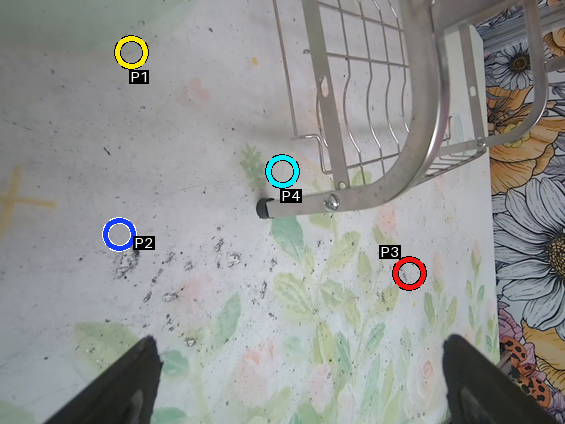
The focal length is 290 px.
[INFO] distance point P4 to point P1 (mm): 132
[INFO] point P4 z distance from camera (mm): 253
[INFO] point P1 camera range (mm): 180
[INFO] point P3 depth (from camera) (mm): 386
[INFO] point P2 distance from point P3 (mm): 345
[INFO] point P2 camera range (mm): 177
